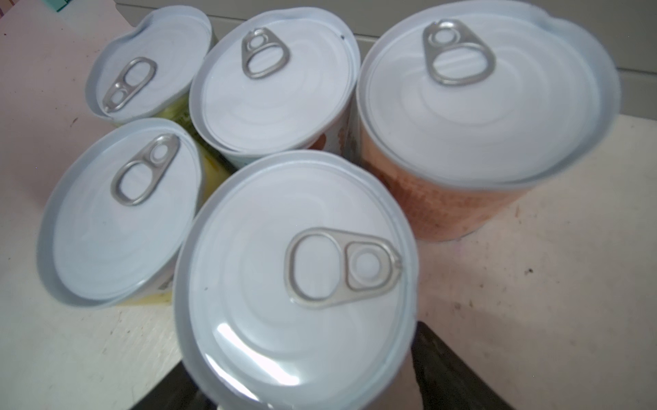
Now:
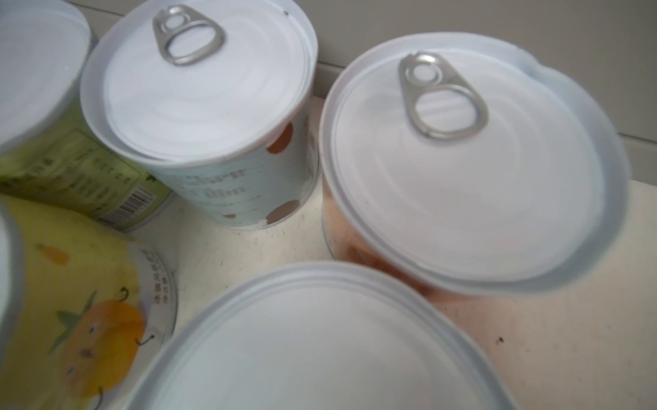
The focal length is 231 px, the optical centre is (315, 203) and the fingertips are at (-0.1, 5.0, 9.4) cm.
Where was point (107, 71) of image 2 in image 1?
[207, 77]
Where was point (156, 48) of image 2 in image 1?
[240, 63]
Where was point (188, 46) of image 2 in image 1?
[263, 63]
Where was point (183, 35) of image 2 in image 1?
[260, 53]
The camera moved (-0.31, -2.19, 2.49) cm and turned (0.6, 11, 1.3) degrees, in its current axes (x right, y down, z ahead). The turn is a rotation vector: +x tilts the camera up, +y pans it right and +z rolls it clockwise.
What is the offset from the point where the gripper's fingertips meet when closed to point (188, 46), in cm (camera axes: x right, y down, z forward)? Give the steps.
In image 1: (263, 63)
Lens distortion: small
Without the rotation = (263, 63) rotated by (-0.6, -11, -1.3) degrees = (211, 59)
Shift in x = 211 - 188 = 23 px
Pixels from centre = 211 - 315 = -104 px
Depth = (focal length × move right - pixels from centre × move ahead) / shift = (231 × (-0.31) - (-104) × 2.49) / 23 = (-71.61 - (-258.96)) / 23 = 187.35 / 23 = 8.1 cm
Right of the camera ≈ -4.4 cm
Down from the camera ≈ -5.2 cm
From the fingertips = (right, down, depth) - fingertips = (-4.4, -5.2, 8.1) - (-0.1, 5.0, 9.4) = (-4.3, -10.2, -1.3) cm
Between the fingers? no
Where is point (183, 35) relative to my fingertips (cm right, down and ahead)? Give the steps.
In image 1: (260, 53)
Lens distortion: small
Without the rotation = (260, 53) rotated by (-0.6, -11, -1.3) degrees = (207, 48)
Shift in x = 207 - 183 = 24 px
Pixels from centre = 207 - 315 = -108 px
Depth = (focal length × move right - pixels from centre × move ahead) / shift = (231 × (-0.31) - (-108) × 2.49) / 24 = (-71.61 - (-268.92)) / 24 = 197.31 / 24 = 8.2 cm
Right of the camera ≈ -4.7 cm
Down from the camera ≈ -5.7 cm
From the fingertips = (right, down, depth) - fingertips = (-4.7, -5.7, 8.2) - (-0.1, 5.0, 9.4) = (-4.6, -10.7, -1.2) cm
Between the fingers? no
